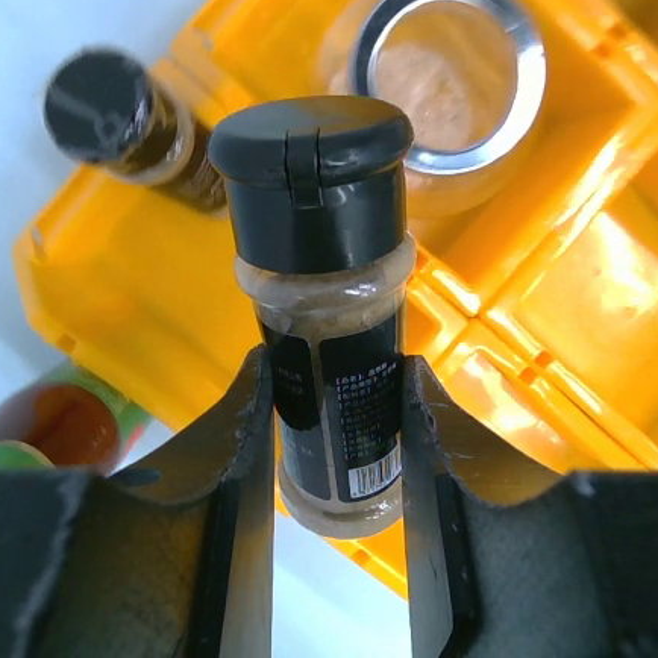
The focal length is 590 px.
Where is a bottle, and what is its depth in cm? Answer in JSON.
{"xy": [311, 172], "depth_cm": 10.4}
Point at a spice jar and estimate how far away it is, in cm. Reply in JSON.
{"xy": [440, 44], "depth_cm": 20.8}
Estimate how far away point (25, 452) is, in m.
0.20
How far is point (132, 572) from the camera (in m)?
0.05
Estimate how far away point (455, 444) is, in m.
0.09
